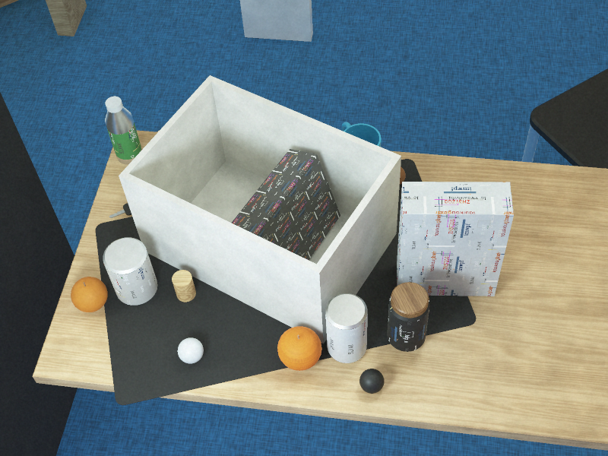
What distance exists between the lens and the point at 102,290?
1553 mm

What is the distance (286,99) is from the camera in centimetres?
296.9

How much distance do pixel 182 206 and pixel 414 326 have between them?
414 millimetres

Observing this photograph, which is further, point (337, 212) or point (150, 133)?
point (150, 133)

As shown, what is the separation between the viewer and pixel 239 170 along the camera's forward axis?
5.733 ft

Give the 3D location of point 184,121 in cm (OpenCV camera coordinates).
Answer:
(-20.6, -18.3, 156.2)

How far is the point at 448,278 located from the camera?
4.991ft

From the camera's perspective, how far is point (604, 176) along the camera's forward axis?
67.04 inches

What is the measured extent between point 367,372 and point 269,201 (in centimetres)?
32.3

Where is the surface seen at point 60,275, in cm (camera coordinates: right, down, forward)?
(-59.4, 11.6, 220.7)

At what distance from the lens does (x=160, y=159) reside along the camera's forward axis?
154.5 centimetres

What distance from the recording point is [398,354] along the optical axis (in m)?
1.507

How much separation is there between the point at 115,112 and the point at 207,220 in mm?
377

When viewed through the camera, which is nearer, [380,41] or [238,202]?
[238,202]

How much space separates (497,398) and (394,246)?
1.096 ft

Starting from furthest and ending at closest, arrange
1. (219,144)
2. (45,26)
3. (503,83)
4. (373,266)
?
(45,26)
(503,83)
(219,144)
(373,266)

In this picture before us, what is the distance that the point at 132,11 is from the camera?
3256 millimetres
